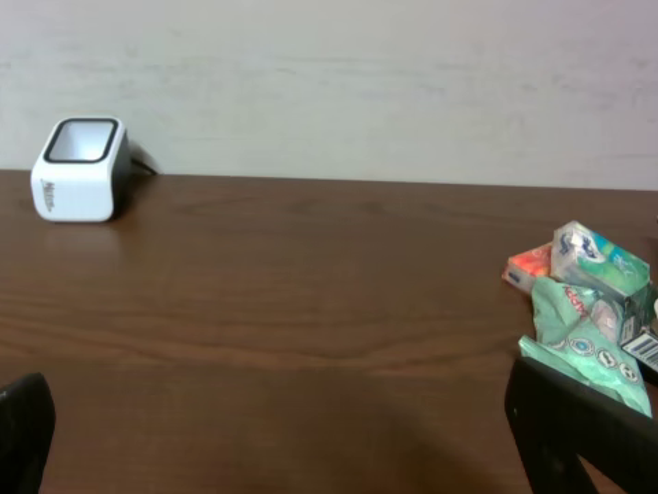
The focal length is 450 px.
How far back from the lens is the black-and-white barcode label at pixel (647, 349)? Round it. 28 cm
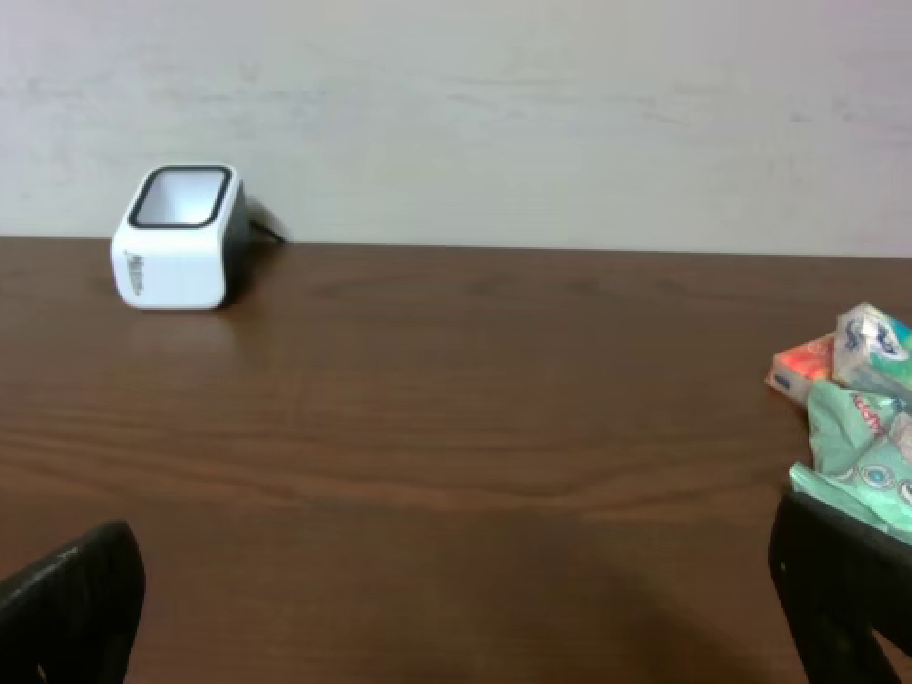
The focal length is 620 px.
How far back from the lens is the teal packet at pixel (871, 436)? Round it. 32 cm
